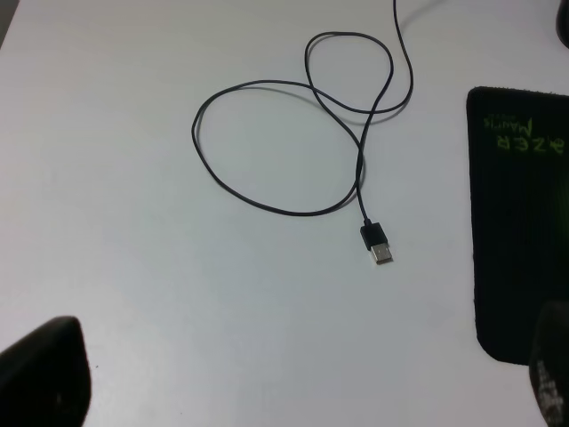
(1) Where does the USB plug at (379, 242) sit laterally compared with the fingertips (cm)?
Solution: Roughly 6.3 cm right for the USB plug at (379, 242).
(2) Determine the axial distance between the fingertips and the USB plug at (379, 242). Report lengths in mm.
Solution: About 248 mm, forward only.
